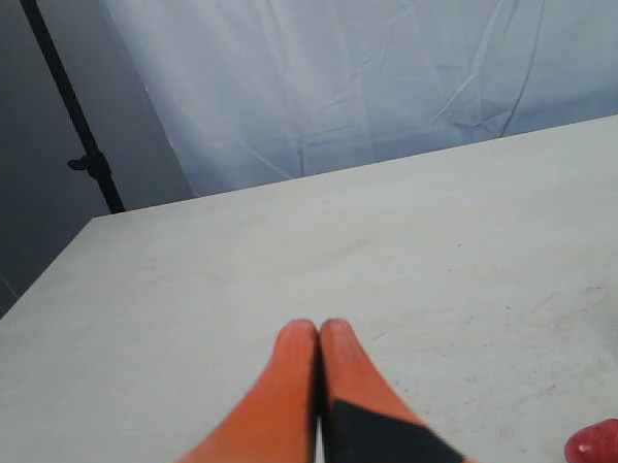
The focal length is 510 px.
1. What planar nudge makes the fingers point straight at the sausage at pixel (606, 451) (centimeters)? Positive means right and up.
(14.4, -12.3)
2. How far away does the sausage at pixel (606, 451) sit from the point where this was shot (centimeters)?
25.4
